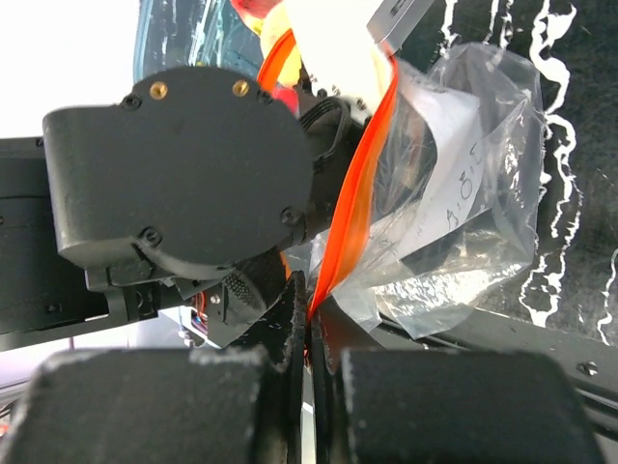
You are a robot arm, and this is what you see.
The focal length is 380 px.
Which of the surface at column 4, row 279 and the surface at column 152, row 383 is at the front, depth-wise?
The surface at column 152, row 383
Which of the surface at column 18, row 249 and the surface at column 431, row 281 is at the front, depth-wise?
The surface at column 18, row 249
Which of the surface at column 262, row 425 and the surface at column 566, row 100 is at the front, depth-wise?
The surface at column 262, row 425
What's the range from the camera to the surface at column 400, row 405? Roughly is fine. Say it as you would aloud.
Three centimetres
